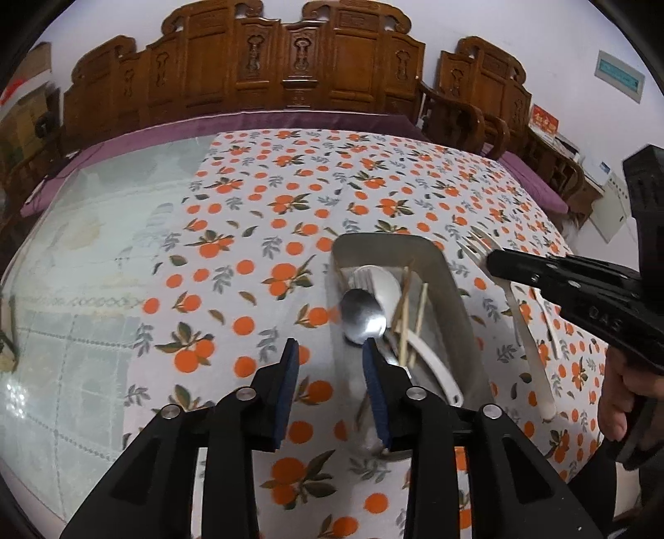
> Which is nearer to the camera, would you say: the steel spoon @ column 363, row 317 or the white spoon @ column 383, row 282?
the steel spoon
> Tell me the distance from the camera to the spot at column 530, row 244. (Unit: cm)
39.1 centimetres
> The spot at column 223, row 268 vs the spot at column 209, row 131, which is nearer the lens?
the spot at column 223, row 268
